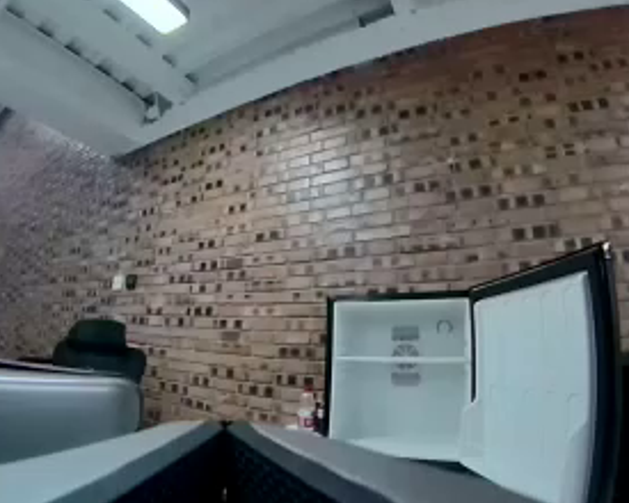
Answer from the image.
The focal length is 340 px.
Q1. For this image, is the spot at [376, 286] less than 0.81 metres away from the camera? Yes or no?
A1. No.

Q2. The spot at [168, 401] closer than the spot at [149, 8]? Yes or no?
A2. No.

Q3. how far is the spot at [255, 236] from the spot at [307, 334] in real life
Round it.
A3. About 0.5 metres.

